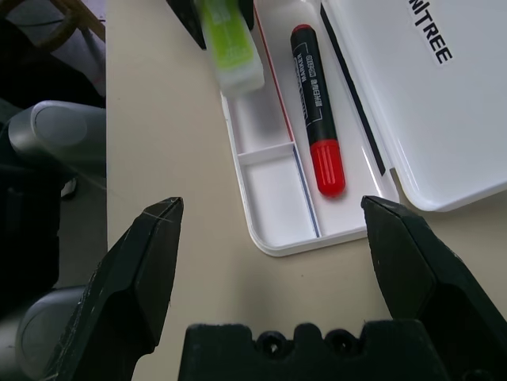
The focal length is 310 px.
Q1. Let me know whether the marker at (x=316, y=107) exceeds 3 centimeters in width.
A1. No

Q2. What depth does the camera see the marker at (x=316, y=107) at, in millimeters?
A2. Approximately 195 millimeters

